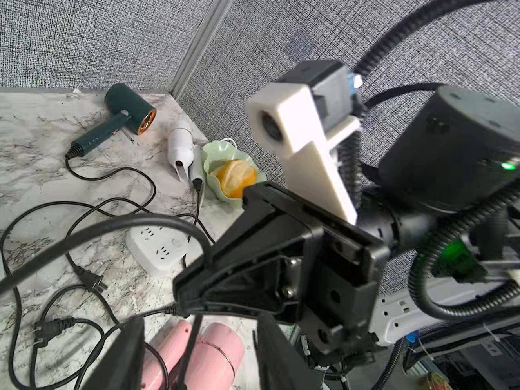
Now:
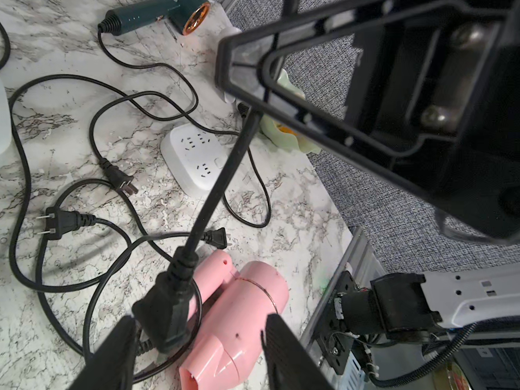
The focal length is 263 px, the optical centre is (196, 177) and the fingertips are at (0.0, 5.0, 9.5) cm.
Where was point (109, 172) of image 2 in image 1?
[82, 277]
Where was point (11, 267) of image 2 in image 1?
[10, 377]
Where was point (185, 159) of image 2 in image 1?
[145, 248]
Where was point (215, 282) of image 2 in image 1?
[178, 351]
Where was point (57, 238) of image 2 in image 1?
[45, 345]
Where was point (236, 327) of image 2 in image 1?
[194, 387]
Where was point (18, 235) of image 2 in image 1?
[14, 350]
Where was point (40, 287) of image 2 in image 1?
out of view
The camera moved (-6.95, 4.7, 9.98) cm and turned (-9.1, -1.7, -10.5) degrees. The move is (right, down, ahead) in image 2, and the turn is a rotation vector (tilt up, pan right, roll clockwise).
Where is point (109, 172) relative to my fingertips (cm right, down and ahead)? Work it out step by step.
In image 1: (82, 277)
Lens distortion: small, but non-square pixels can throw off triangulation
Depth ≈ 29.1 cm
Right of the camera = (x - centre x) · depth / focal length = (109 - 196) · 29.1 / 263 = -9.6 cm
Down from the camera = (y - centre y) · depth / focal length = (172 - 177) · 29.1 / 263 = -0.6 cm
From the fingertips = (right, down, depth) - fingertips = (-9.6, -0.6, 29.1) - (0.0, 5.0, 9.5) = (-9.6, -5.6, 19.6) cm
Between the fingers? no
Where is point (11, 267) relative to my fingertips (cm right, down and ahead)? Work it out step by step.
In image 1: (10, 377)
Lens distortion: small, but non-square pixels can throw off triangulation
Depth ≈ 20.0 cm
Right of the camera ≈ -14.1 cm
Down from the camera ≈ 6.4 cm
From the fingertips = (right, down, depth) - fingertips = (-14.1, 6.4, 20.0) - (0.0, 5.0, 9.5) = (-14.1, 1.4, 10.5) cm
Between the fingers? no
